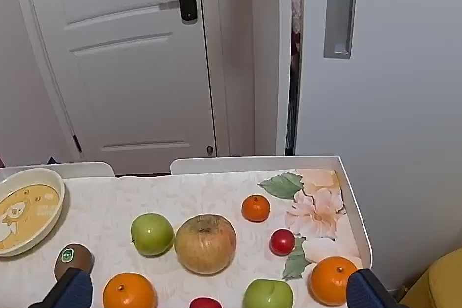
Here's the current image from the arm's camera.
**need distance the small orange at pixel (130, 295) to the bowl at pixel (28, 177)
Use millimeters.**
356 millimeters

**Okay, the large yellowish apple at pixel (206, 237) versus the bowl: which one's closer to the camera?**
The large yellowish apple

**Does the large yellowish apple at pixel (206, 237) fit in 30 millimeters of space side to side? Answer yes or no.**
No

